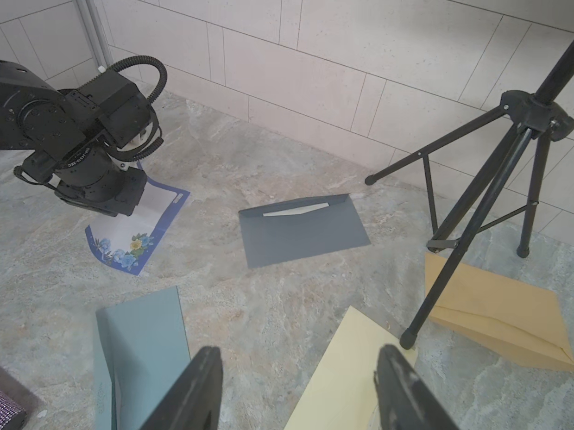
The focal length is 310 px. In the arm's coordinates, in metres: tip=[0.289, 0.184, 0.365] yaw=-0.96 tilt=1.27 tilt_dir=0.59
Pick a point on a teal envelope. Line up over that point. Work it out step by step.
Teal envelope: pixel (141, 350)
Where the gripper would land: below the picture
Offset right in the picture ≈ -0.179 m
Offset up in the picture ≈ 0.116 m
Picture right, in the arm's axes = (cos(yaw), sin(yaw)) = (cos(-0.96), sin(-0.96)) = (0.574, -0.819)
Picture up, in the arm's axes = (-sin(yaw), cos(yaw)) = (0.819, 0.574)
Move = offset right * picture right + offset up * picture up = -0.179 * (0.574, -0.819) + 0.116 * (0.819, 0.574) = (-0.008, 0.213) m
Target = tip + move = (0.289, 0.184) + (-0.008, 0.213) = (0.281, 0.397) m
Distance to move = sqrt((-0.008)^2 + 0.213^2) = 0.213 m
Lined up to begin with (within 0.02 m)? 0.213 >= 0.02, so no
